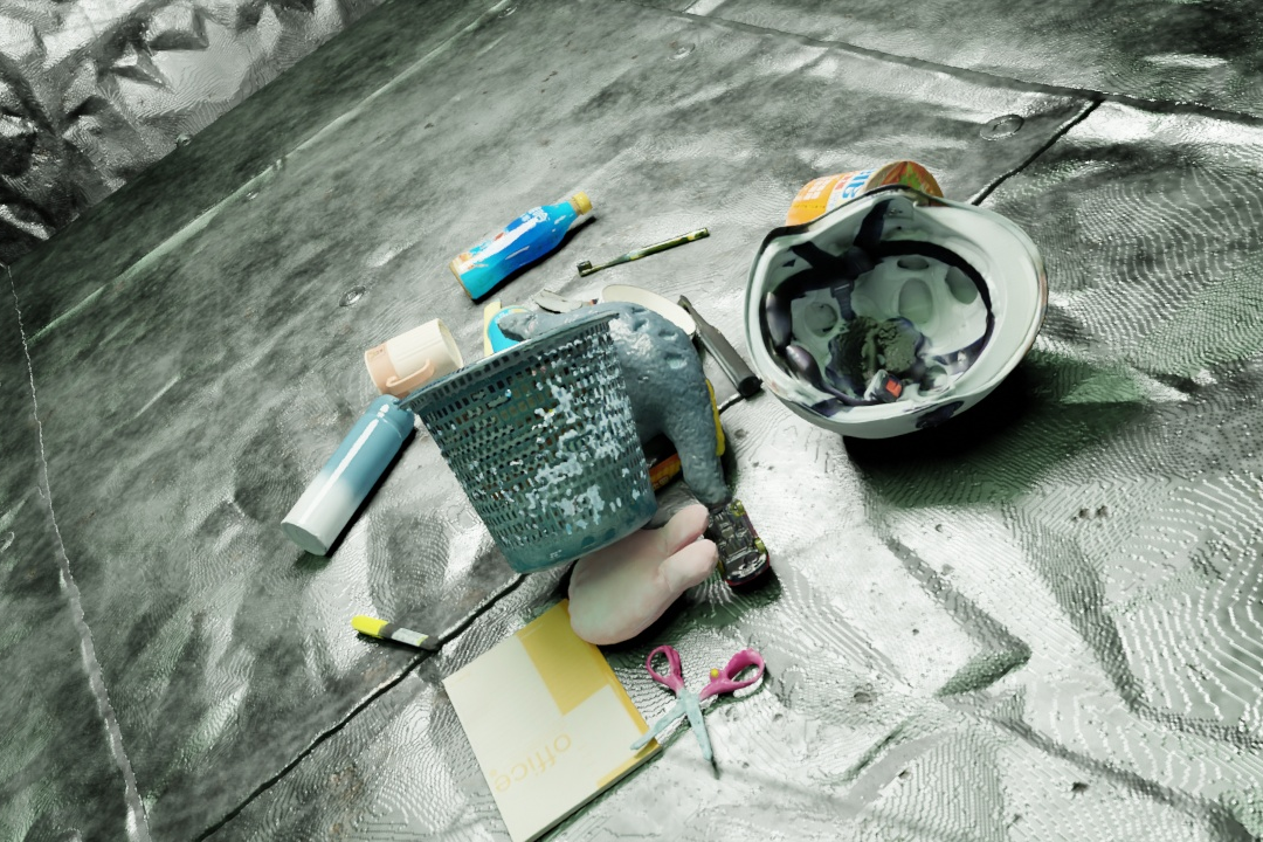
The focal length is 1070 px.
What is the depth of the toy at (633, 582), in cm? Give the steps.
Edge pixels: (568, 618), (715, 545)
Actual size across the line of sight ≈ 15.1 cm
Size in pixels = √((715 - 568)² + (618 - 545)²) = 164 px
Distance = focal length · actual size / size in pixels = 1070 · 15.1 / 164 = 98.5 cm
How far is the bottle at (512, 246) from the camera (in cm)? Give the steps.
Edge pixels: (459, 283), (587, 195)
Actual size across the line of sight ≈ 22.1 cm
Size in pixels = √((587 - 459)² + (283 - 195)²) = 155 px
Distance = focal length · actual size / size in pixels = 1070 · 22.1 / 155 = 152.6 cm
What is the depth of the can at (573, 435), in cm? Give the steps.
Edge pixels: (551, 389), (593, 460)
Actual size across the line of sight ≈ 9.0 cm
Size in pixels = √((593 - 551)² + (460 - 389)²) = 82 px
Distance = focal length · actual size / size in pixels = 1070 · 9.0 / 82 = 117.4 cm
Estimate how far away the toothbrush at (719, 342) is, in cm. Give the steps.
Edge pixels: (678, 299), (756, 395)
Actual size across the line of sight ≈ 13.9 cm
Size in pixels = √((756 - 678)² + (395 - 299)²) = 124 px
Distance = focal length · actual size / size in pixels = 1070 · 13.9 / 124 = 119.9 cm
